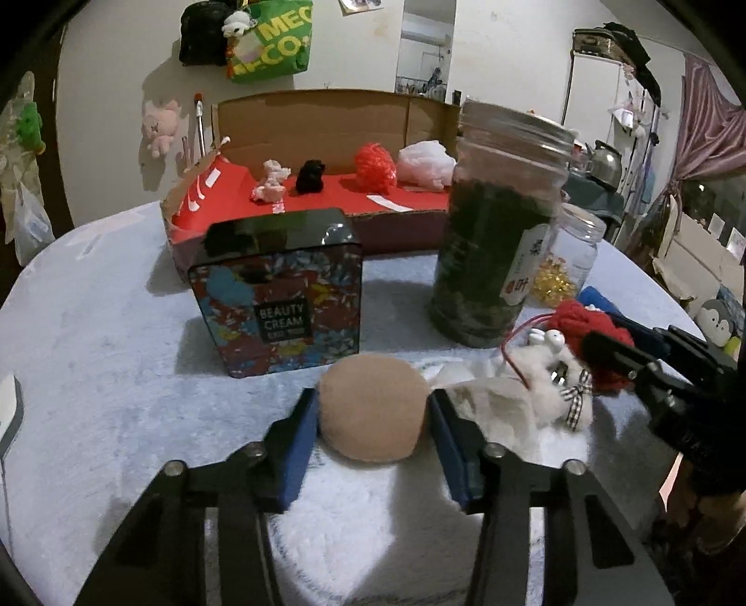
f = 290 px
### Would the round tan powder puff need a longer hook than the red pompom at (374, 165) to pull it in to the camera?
No.

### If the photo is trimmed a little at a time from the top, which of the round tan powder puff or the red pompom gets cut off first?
The red pompom.

